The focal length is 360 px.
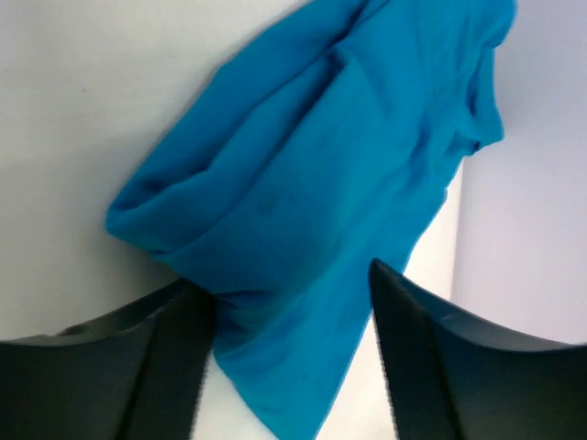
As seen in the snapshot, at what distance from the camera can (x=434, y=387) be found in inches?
3.06

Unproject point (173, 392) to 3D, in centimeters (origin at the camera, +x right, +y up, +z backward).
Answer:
(-3.3, -4.5, -9.5)

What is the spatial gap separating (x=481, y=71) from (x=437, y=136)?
100 mm

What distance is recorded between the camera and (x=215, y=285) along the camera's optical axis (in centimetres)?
12.4

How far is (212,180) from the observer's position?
4.43 inches

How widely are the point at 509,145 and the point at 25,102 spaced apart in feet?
1.416

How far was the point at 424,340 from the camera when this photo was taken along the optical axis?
84mm

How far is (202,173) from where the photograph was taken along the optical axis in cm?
11.2

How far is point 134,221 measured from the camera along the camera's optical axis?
0.102 meters

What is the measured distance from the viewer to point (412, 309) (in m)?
0.094

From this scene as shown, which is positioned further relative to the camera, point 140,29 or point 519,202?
point 519,202

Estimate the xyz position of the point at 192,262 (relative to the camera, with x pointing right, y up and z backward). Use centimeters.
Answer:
(-3.4, -1.3, -11.6)

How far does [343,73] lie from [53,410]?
14.5cm

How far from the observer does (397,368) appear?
0.348 ft

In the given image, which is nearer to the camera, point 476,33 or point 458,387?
point 458,387

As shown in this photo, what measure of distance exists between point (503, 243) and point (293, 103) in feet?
1.311

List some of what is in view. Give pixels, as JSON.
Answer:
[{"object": "blue t-shirt", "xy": [321, 165]}]

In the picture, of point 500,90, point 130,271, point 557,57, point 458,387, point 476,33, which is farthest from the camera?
point 500,90
